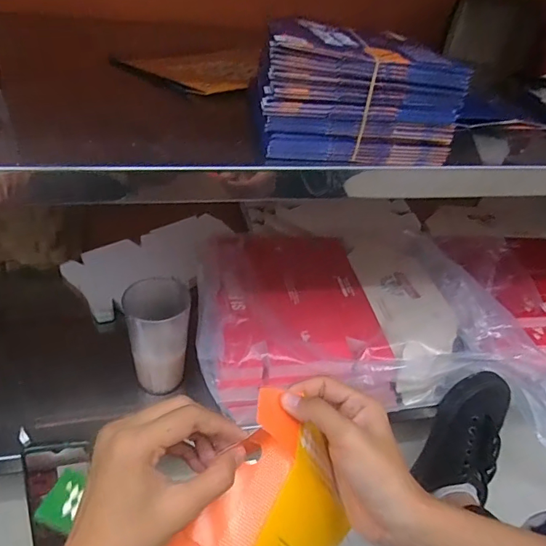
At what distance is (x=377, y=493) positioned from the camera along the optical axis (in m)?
0.268

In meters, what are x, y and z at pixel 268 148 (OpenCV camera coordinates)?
(-0.004, -0.105, 0.382)

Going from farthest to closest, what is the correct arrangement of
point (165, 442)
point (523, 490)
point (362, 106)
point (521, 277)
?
point (521, 277) > point (523, 490) > point (362, 106) > point (165, 442)

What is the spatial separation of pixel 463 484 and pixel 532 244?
486mm

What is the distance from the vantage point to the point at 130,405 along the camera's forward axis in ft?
2.082

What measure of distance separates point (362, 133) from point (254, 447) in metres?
0.265

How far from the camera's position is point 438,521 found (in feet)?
0.881

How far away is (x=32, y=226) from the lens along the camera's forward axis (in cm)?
75.3

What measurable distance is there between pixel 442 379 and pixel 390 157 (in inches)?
15.42

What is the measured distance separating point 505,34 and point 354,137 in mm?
581

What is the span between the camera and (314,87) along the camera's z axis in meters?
0.365

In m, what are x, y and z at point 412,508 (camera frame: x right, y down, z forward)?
(0.083, 0.141, 0.269)

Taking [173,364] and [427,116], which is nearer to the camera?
[427,116]

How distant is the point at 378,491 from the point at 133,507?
141 mm

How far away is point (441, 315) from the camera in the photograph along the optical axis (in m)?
0.675

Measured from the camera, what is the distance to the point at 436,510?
271mm

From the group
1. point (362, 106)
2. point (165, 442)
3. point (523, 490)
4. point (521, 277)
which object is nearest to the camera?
point (165, 442)

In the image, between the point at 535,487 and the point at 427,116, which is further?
the point at 535,487

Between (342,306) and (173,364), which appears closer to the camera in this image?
(173,364)

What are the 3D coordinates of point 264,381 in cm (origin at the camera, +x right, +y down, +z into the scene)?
(-1.0, 14.0, 57.6)

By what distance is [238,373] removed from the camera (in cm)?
55.6

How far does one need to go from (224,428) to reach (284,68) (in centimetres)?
27.4

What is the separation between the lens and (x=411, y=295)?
2.343 ft
